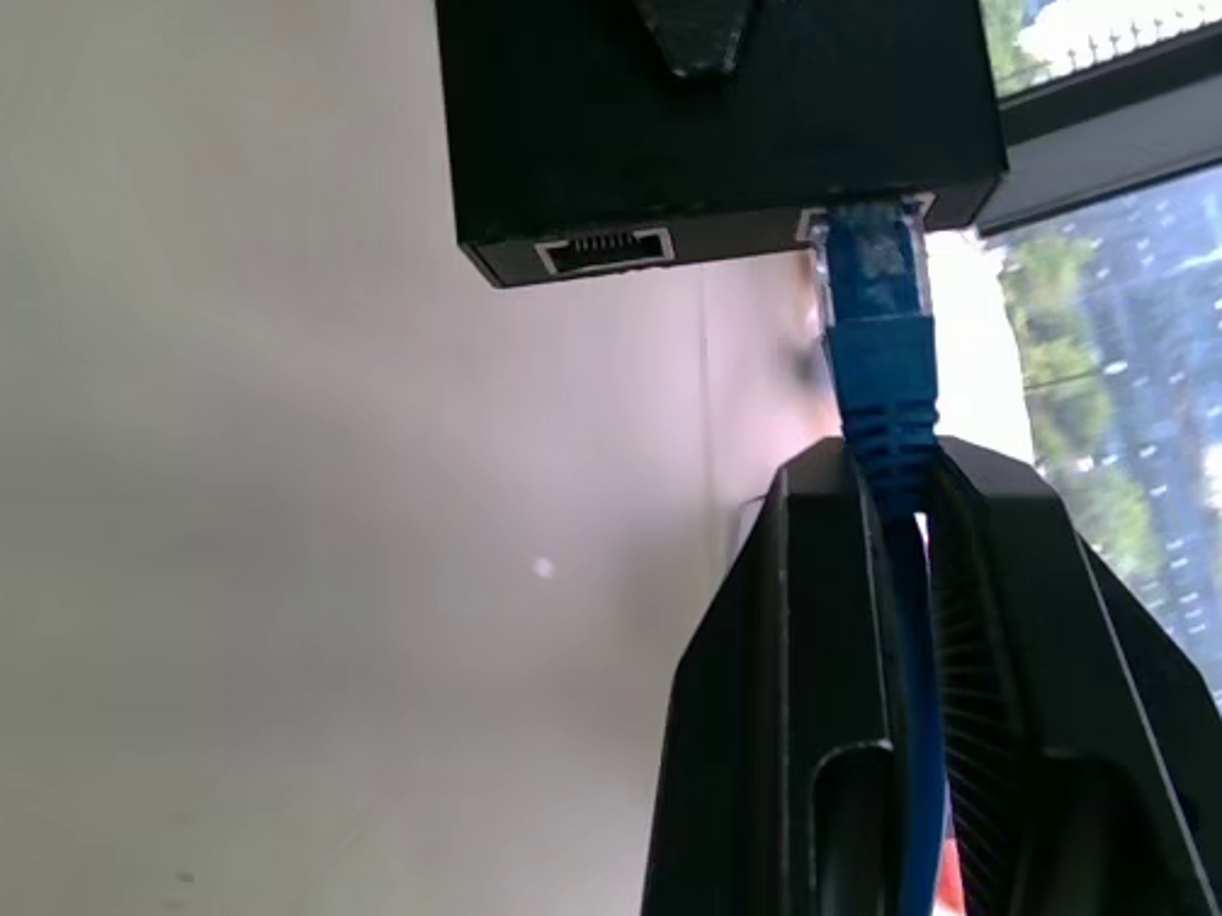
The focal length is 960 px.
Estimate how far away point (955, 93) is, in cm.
9.1
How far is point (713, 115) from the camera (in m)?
0.090
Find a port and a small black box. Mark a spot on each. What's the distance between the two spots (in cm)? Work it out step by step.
Port: pixel (632, 246), depth ~ 10.0 cm
Small black box: pixel (601, 161), depth ~ 9.3 cm
Offset in the image plane ~ 0.7 cm
Depth offset = 10.0 - 9.3 = 0.7 cm
Total distance = sqrt(offset in the image plane**2 + depth offset**2) = sqrt(0.7**2 + 0.7**2) = 1.0 cm
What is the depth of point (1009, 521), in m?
0.076
